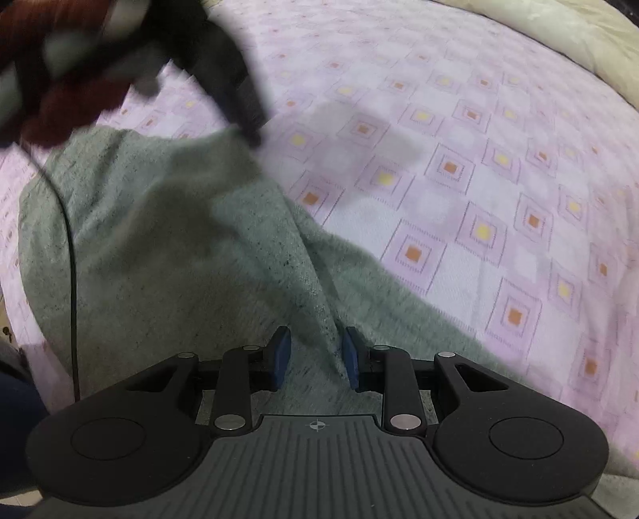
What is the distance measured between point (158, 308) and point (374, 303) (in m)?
0.13

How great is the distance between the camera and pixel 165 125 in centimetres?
28.0

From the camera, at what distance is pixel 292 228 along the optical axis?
0.16 m

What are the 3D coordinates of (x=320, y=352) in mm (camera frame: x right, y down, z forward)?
(2, 41, 147)

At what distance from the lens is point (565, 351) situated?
0.15 m

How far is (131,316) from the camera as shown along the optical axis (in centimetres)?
16.1

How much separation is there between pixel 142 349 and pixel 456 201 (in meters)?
0.24

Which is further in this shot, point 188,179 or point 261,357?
point 188,179

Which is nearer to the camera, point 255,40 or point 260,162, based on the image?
point 260,162

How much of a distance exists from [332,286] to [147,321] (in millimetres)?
114

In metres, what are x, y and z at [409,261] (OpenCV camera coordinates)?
(0.060, -0.006, 0.187)

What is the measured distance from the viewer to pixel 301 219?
0.17 meters

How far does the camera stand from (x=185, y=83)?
31.6cm

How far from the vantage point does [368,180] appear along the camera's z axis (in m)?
0.21

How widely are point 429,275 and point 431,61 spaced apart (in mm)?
292

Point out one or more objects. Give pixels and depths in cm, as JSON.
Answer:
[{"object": "bed", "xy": [499, 168], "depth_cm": 21.1}]

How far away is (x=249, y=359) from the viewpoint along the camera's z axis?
0.09m

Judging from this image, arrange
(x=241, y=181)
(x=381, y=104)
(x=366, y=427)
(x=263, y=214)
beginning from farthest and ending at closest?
1. (x=381, y=104)
2. (x=241, y=181)
3. (x=263, y=214)
4. (x=366, y=427)
